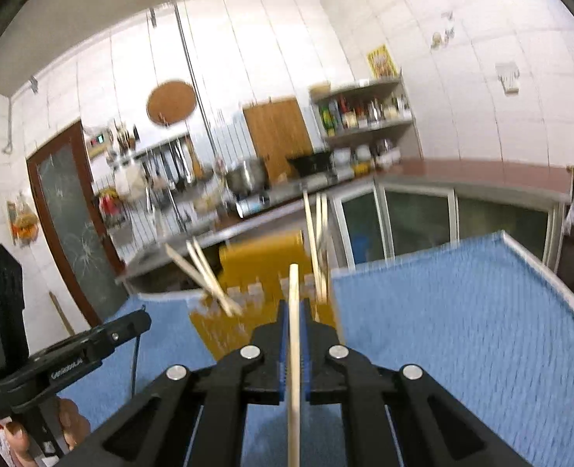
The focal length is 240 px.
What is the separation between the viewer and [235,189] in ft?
4.316

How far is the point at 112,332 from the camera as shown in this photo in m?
0.131

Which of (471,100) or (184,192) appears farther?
(184,192)

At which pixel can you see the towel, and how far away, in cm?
(447, 338), 23.3 cm

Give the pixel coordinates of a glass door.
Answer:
[74,229]

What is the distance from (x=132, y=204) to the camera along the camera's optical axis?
55.61 inches

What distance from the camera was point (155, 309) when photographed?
21.27 inches

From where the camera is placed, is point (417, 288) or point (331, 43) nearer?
point (417, 288)

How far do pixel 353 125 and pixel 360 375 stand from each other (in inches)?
70.60

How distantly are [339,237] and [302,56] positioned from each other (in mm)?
1541

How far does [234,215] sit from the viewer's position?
4.567ft

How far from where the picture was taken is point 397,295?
0.352 meters

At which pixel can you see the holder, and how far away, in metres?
(261, 260), 0.280 metres

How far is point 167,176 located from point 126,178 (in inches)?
11.59

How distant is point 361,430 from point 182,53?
2047 mm

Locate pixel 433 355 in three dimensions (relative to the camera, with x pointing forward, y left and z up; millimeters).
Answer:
(220, -176, -144)

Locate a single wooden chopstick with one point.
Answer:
(294,357)

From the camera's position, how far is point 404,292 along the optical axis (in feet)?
1.151

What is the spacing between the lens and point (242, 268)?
286mm

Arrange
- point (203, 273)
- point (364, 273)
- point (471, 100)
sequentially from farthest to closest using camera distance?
point (471, 100)
point (364, 273)
point (203, 273)

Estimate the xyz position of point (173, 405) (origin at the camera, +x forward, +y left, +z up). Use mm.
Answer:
(46, 30, -45)
